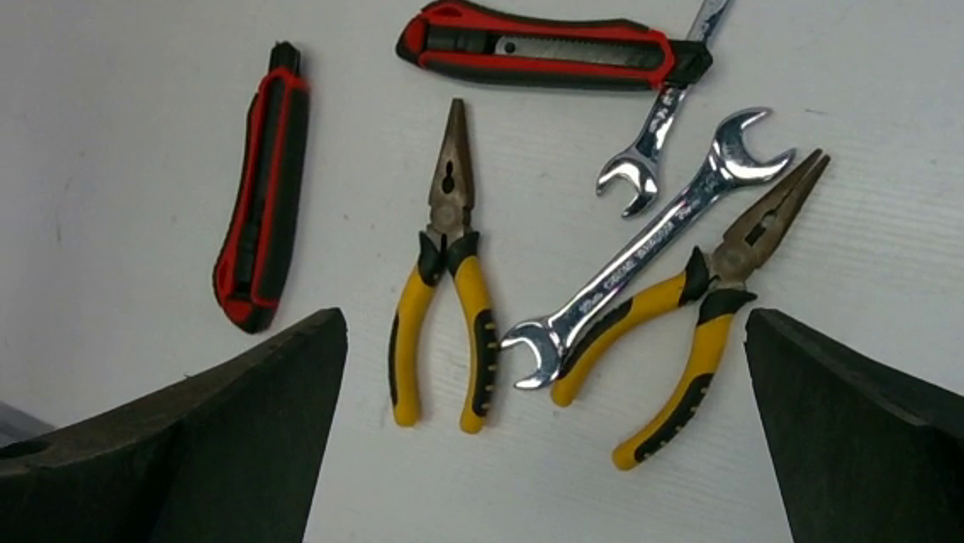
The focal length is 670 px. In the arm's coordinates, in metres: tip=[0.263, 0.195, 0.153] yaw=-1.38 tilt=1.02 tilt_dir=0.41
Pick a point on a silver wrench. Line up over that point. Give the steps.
Silver wrench: at (635, 165)
Going straight down, the gripper lands at: (664, 323)
Error right in the image: about -0.010 m
Error up in the image: about 0.072 m
Image right, in the arm's axes = (cos(yaw), sin(yaw)) = (cos(-1.38), sin(-1.38)) = (0.190, -0.982)
Image up, in the arm's axes = (-sin(yaw), cos(yaw)) = (0.982, 0.190)
Move = error right * image right + error up * image up = -0.010 * (0.190, -0.982) + 0.072 * (0.982, 0.190) = (0.069, 0.024) m
New position = tip + move = (0.263, 0.195) + (0.069, 0.024) = (0.332, 0.219) m
Length of the move = sqrt(0.069^2 + 0.024^2) = 0.073 m
Lined up already (within 0.02 m)? 0.073 >= 0.02, so no
